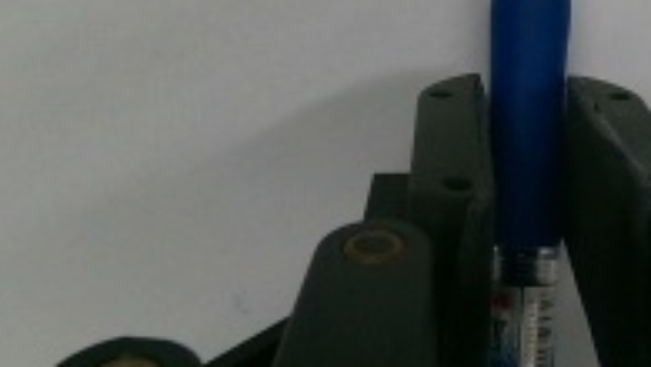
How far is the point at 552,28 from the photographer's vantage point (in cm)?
8.6

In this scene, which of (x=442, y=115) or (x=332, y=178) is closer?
(x=442, y=115)

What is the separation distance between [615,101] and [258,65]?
53 mm

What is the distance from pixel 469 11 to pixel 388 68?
15 mm

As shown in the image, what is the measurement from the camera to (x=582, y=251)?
0.084 m

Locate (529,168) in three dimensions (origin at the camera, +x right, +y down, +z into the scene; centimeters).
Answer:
(2.5, -0.2, 8.7)

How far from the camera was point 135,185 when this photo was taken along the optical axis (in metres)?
0.114

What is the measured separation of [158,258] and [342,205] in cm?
2.8

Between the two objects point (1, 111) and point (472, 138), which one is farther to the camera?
point (1, 111)

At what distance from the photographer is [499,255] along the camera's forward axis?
9.1 centimetres

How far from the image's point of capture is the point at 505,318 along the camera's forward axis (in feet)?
0.294

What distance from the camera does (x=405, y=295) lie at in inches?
2.47

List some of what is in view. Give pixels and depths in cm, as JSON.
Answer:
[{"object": "blue pen", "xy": [529, 11], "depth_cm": 8.5}]

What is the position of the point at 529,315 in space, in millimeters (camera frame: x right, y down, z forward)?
(25, 17, 89)

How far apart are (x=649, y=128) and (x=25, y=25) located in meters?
0.090

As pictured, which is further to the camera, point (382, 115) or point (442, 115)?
point (382, 115)

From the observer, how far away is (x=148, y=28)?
11.2 centimetres

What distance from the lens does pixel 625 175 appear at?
0.232 ft
